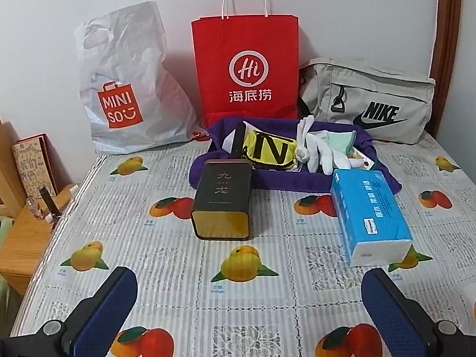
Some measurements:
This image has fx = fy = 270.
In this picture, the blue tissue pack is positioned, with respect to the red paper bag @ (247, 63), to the right.
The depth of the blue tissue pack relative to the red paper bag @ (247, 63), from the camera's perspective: closer.
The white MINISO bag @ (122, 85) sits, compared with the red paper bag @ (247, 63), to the left in the photo.
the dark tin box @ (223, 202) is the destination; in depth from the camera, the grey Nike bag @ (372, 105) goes closer
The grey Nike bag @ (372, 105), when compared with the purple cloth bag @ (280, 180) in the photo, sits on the right.
